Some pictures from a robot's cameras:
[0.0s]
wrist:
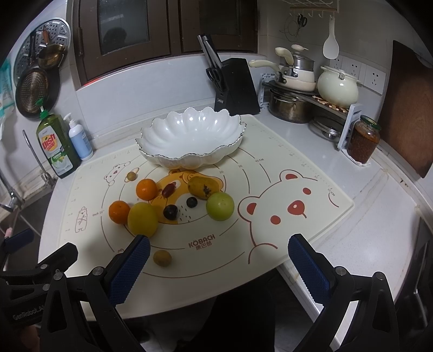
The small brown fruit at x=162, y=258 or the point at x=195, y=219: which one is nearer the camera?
the small brown fruit at x=162, y=258
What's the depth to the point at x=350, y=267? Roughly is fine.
~20 centimeters
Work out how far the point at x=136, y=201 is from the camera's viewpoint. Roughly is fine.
~33 centimeters
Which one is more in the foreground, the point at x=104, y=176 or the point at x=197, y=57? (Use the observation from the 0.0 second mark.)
the point at x=104, y=176
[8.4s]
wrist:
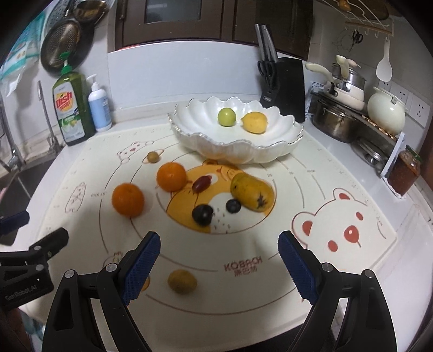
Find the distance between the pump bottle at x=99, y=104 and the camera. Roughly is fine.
~35 centimeters
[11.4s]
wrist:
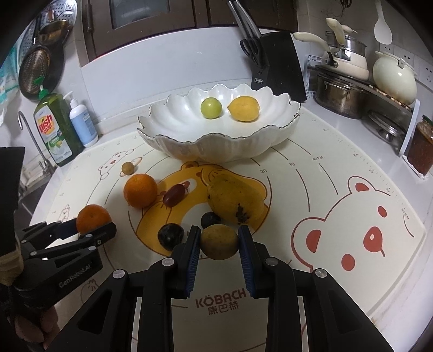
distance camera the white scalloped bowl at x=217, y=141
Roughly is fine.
~17 centimeters
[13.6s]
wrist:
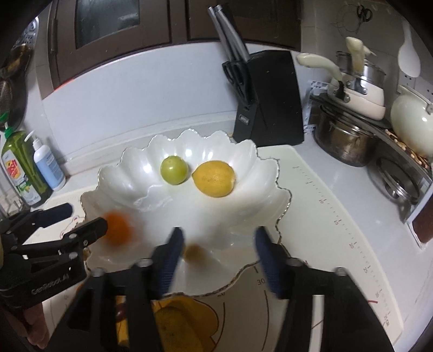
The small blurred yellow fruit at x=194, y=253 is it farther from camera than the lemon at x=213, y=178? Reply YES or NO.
NO
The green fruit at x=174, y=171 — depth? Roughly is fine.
~26 centimeters
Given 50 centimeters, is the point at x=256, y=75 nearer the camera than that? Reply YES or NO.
YES
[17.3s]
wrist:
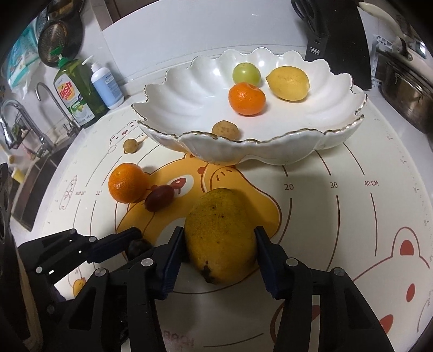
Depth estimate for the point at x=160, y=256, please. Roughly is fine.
~8 centimeters
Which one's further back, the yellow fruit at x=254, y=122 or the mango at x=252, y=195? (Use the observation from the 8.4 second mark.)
the yellow fruit
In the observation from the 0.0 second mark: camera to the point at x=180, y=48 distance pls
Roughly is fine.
~47 centimeters
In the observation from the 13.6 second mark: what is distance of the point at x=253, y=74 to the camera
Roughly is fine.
~24 centimeters
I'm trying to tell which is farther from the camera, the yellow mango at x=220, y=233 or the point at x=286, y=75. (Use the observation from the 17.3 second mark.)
the point at x=286, y=75
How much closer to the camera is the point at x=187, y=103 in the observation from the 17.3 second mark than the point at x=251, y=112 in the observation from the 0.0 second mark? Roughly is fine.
37 centimeters
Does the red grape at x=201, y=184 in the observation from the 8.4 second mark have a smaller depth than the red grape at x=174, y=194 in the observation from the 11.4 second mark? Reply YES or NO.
NO
